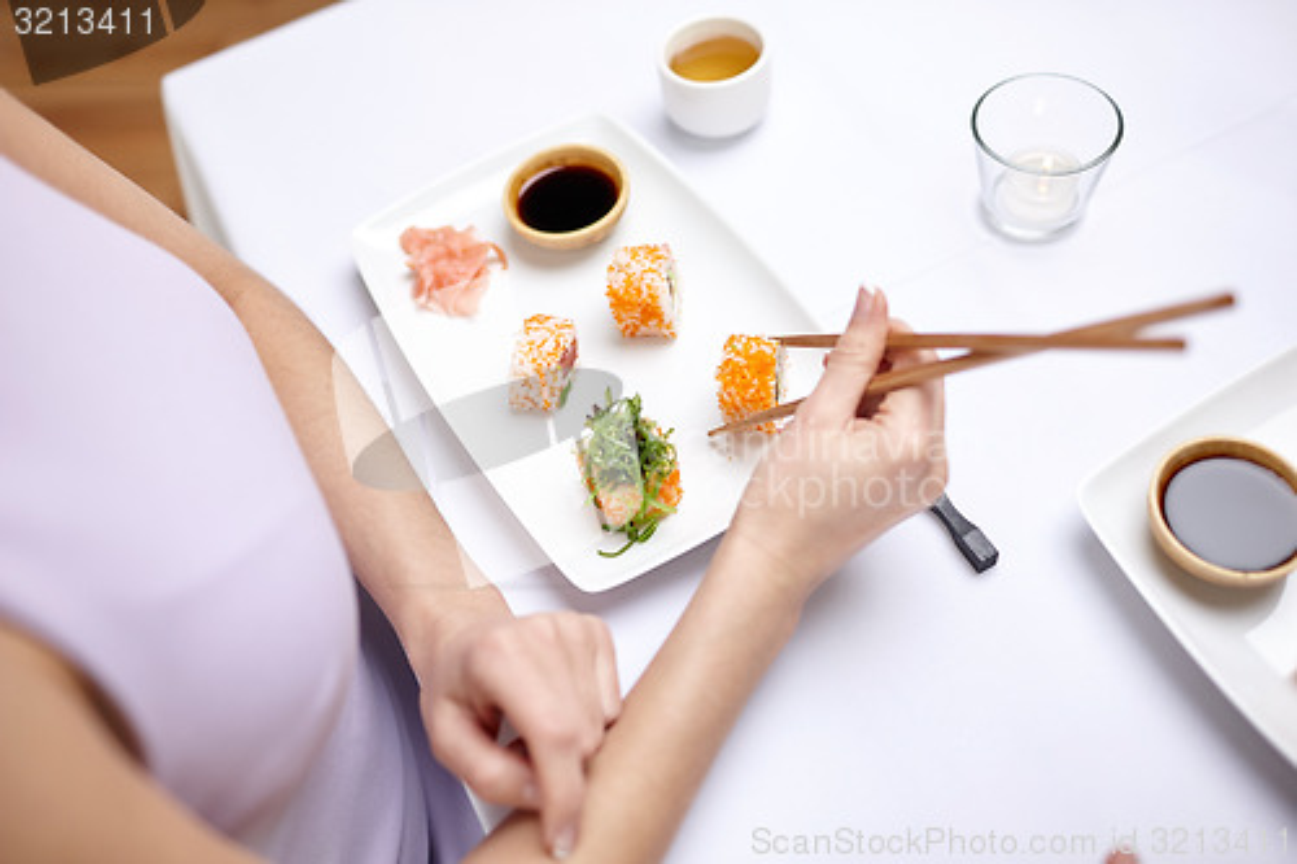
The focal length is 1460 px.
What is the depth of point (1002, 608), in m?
0.577
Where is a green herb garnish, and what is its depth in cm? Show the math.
Pixel: (629, 470)
Edge pixels: (610, 393), (642, 540)
Size in the image = √((642 − 610)² + (540 − 393)²) = 150 px
True size ≈ 6.2 cm
Depth = focal length × true size ÷ size in the image = 1460 × 6.2 ÷ 150 = 60.3 cm
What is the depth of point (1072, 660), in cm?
56.4
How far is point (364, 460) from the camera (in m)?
0.598
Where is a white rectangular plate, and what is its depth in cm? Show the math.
Pixel: (603, 351)
Edge pixels: (457, 175), (722, 528)
Size in the image = √((722 − 457)² + (528 − 175)²) = 441 px
True size ≈ 19.8 cm
Depth = focal length × true size ÷ size in the image = 1460 × 19.8 ÷ 441 = 65.6 cm
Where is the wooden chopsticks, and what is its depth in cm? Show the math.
Pixel: (979, 359)
Edge pixels: (709, 432), (1233, 297)
Size in the image = √((1233 − 709)² + (432 − 297)²) = 541 px
True size ≈ 17.8 cm
Depth = focal length × true size ÷ size in the image = 1460 × 17.8 ÷ 541 = 48.0 cm
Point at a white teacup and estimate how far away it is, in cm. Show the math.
Pixel: (714, 76)
Edge pixels: (714, 136), (717, 19)
Size in the image = √((717 − 714)² + (136 − 19)²) = 117 px
True size ≈ 5.6 cm
Depth = focal length × true size ÷ size in the image = 1460 × 5.6 ÷ 117 = 69.9 cm
